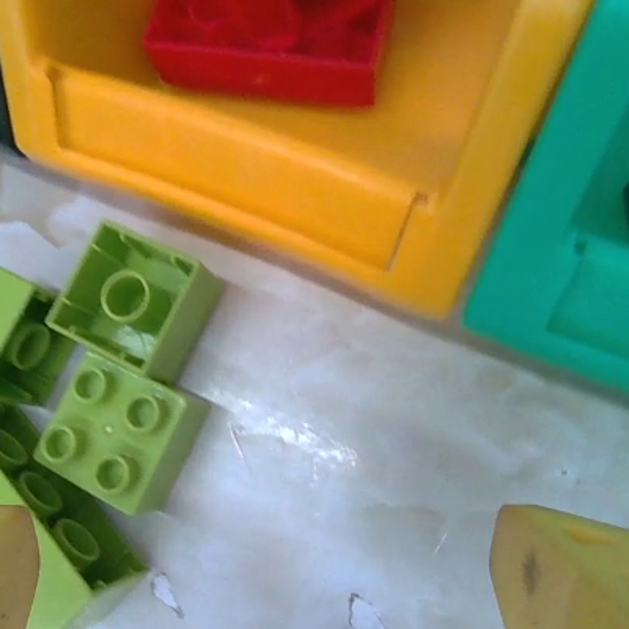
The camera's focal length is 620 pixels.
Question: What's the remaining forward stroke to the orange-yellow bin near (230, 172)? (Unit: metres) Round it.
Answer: 0.07

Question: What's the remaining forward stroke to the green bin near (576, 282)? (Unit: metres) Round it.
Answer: 0.04

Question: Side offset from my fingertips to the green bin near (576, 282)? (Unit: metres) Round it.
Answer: 0.06 to the right

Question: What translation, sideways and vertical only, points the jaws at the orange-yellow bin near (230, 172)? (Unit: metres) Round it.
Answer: 0.01 to the left, 0.04 up

